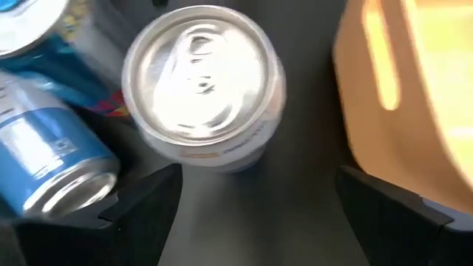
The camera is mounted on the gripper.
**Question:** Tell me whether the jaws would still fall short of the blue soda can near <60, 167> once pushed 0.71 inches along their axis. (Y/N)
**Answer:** Y

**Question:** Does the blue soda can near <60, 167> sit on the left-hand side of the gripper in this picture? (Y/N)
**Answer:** Y

